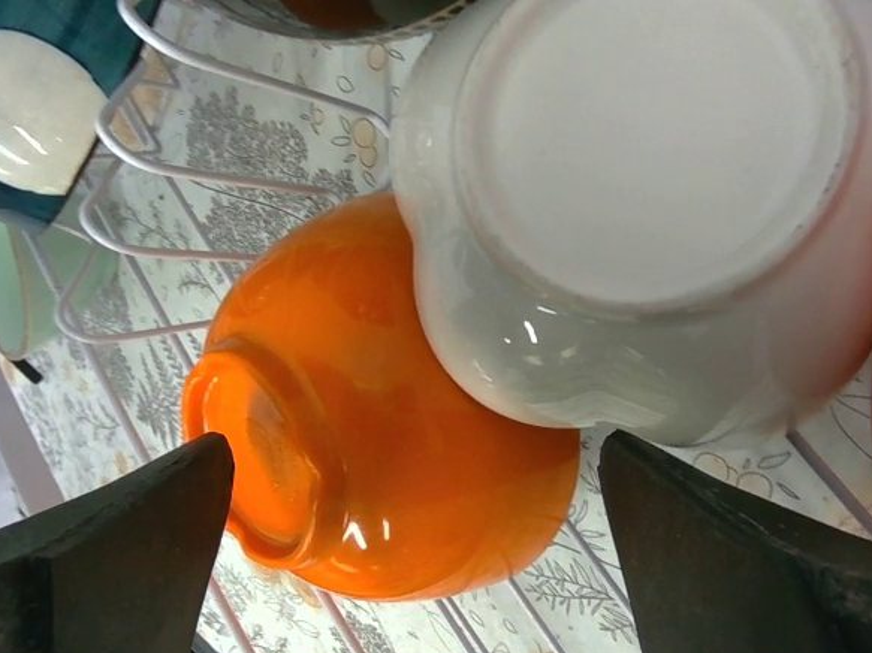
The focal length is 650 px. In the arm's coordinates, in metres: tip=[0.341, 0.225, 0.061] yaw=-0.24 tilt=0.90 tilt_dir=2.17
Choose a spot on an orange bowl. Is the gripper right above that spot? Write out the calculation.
Orange bowl: pixel (401, 492)
Spot straight below the gripper: (415, 445)
Offset right in the image: about 0.012 m (measured parallel to the ground, though from here the point appears left of the landing spot)
Offset up in the image: about -0.001 m
Image right, in the arm's axes = (cos(yaw), sin(yaw)) = (cos(-0.24), sin(-0.24)) = (0.971, -0.238)
Image up, in the arm's axes = (-sin(yaw), cos(yaw)) = (0.238, 0.971)
Move = offset right * image right + offset up * image up = 0.012 * (0.971, -0.238) + (-0.001) * (0.238, 0.971) = (0.011, -0.004) m
New position = tip + move = (0.341, 0.225) + (0.011, -0.004) = (0.352, 0.221) m
Length of the move = sqrt(0.011^2 + (-0.004)^2) = 0.012 m
Lined up (within 0.02 m)? 0.012 < 0.02, so yes
